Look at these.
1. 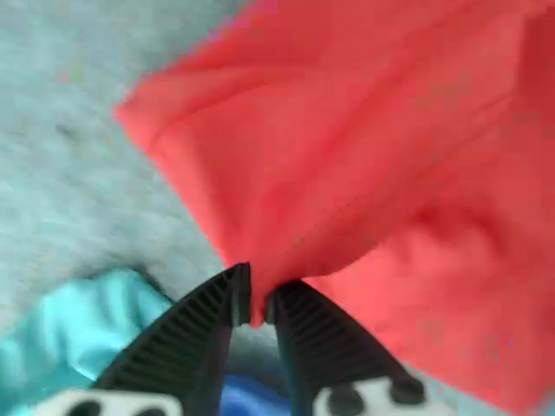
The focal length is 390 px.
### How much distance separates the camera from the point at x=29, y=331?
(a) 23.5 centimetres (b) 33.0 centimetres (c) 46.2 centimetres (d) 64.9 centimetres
(a)

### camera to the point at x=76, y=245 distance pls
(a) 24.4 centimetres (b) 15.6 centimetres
(a)

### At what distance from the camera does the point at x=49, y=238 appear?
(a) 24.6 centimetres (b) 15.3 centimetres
(a)

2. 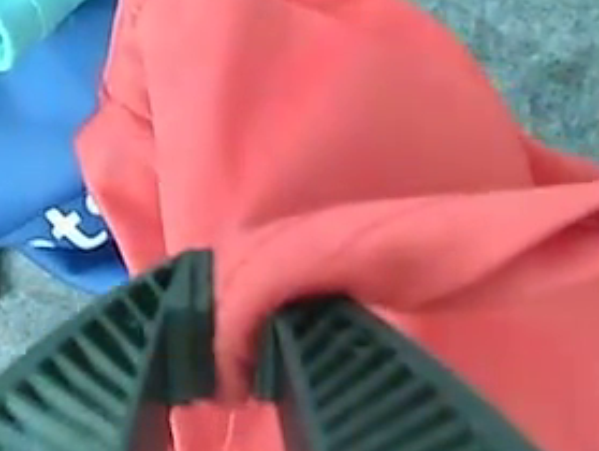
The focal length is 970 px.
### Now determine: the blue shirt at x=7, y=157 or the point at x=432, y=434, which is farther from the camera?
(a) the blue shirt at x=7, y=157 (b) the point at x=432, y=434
(a)

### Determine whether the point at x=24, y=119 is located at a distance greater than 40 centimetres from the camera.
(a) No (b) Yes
(a)

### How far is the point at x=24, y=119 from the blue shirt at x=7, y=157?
1.0 centimetres.

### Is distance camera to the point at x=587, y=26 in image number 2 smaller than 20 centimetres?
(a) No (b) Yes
(a)

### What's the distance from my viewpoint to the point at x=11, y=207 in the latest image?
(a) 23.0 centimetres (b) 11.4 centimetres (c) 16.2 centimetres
(a)

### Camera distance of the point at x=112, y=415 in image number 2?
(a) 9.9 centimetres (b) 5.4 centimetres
(a)

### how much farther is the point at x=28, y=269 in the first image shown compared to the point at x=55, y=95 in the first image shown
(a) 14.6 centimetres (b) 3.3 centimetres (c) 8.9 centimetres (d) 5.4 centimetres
(b)

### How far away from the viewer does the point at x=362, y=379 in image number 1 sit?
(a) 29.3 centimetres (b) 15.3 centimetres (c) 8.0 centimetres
(c)

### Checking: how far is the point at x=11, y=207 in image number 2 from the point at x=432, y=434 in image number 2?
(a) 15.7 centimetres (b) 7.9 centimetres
(a)

